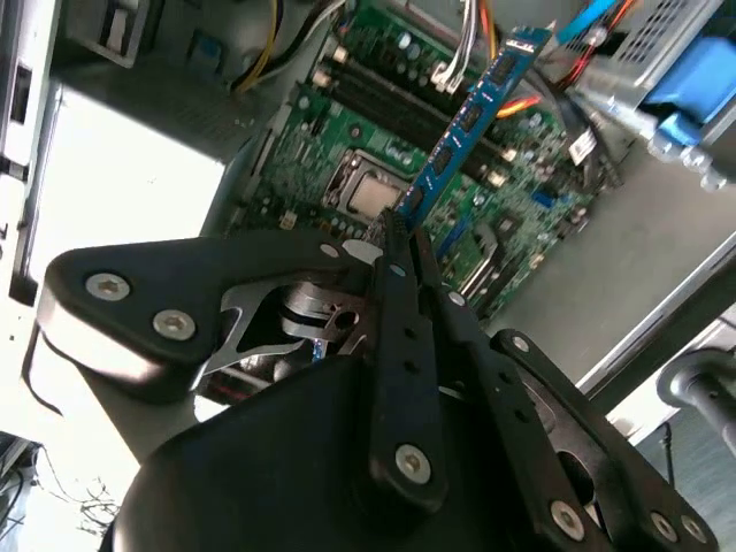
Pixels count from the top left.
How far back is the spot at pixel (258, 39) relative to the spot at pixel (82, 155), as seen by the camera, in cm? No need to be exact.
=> 11 centimetres
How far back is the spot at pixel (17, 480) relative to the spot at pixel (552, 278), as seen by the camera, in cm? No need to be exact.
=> 137 centimetres
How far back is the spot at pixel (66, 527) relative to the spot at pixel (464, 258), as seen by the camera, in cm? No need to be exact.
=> 152 centimetres
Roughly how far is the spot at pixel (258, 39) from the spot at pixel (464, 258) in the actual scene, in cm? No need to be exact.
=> 22 centimetres
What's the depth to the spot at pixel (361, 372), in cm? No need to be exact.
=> 9 centimetres
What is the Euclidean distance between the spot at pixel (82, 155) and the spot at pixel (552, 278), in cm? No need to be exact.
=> 34 centimetres
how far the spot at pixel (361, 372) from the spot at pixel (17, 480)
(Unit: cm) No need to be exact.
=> 227 centimetres
